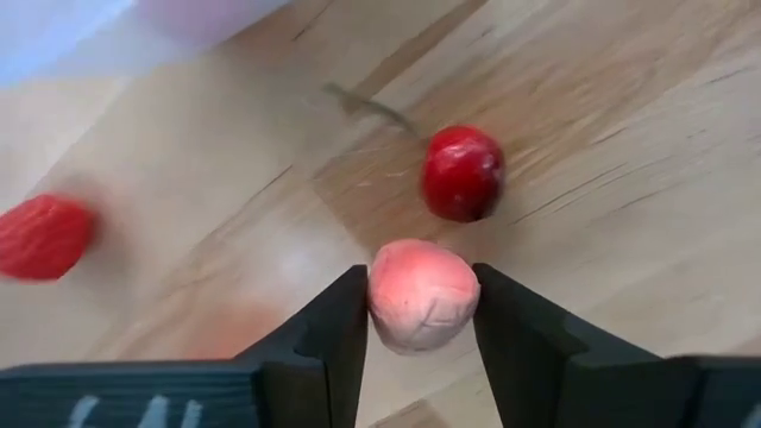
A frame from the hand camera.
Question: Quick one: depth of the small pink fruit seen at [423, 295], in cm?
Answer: approximately 8.7 cm

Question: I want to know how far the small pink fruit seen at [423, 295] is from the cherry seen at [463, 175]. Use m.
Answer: approximately 0.029 m

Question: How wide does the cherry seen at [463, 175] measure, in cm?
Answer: approximately 1.9 cm

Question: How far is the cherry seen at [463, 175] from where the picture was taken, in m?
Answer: approximately 0.088 m

